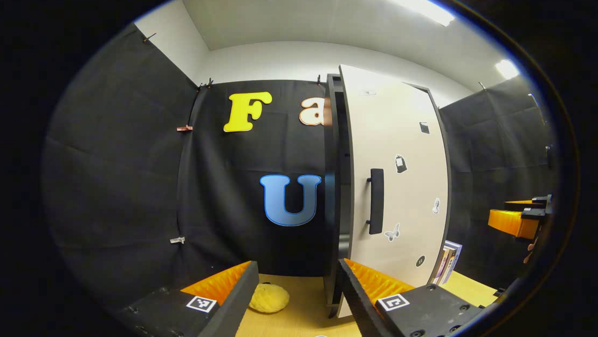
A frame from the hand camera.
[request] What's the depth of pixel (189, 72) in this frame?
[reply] Close to 94.1 centimeters.
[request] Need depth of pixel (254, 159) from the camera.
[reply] 92.4 centimeters.
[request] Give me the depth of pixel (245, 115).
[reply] It's about 97.3 centimeters away.
